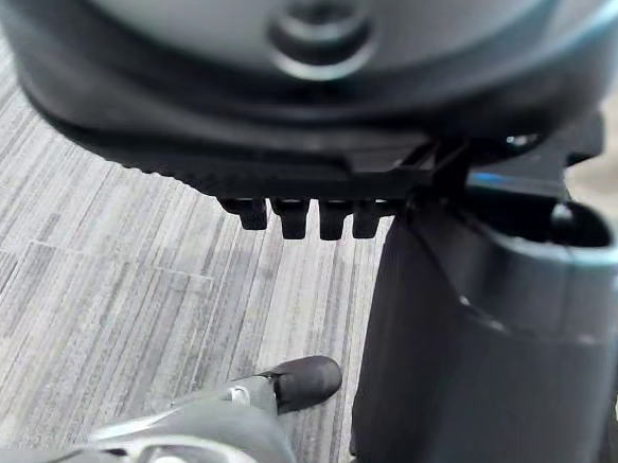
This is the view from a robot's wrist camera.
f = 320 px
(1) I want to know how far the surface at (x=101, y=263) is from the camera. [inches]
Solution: Approx. 22.7 in.
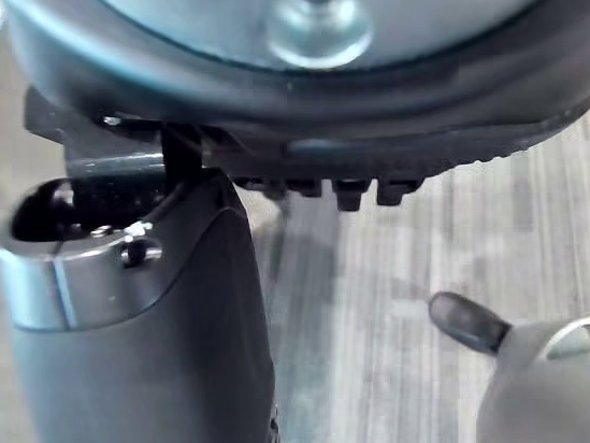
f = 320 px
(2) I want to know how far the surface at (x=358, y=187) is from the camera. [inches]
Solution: Approx. 3.8 in.
